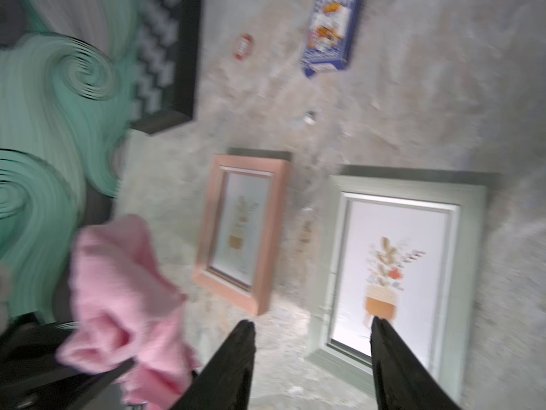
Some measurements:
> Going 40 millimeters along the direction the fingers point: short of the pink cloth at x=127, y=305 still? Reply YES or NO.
YES
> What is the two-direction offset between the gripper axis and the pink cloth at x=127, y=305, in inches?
5.2 inches left and 1.9 inches down
